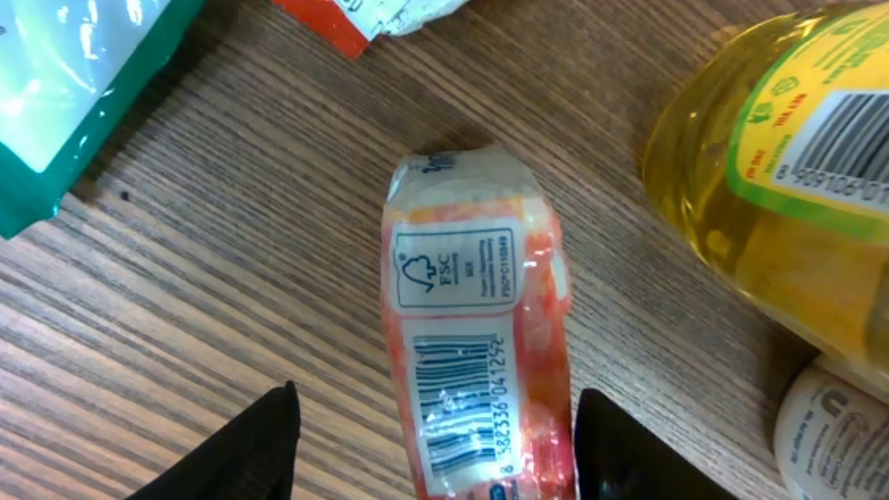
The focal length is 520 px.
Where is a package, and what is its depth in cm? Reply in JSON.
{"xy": [475, 275], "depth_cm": 7.3}
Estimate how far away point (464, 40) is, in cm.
11.4
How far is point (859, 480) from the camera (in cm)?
11.1
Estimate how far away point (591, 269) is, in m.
0.129
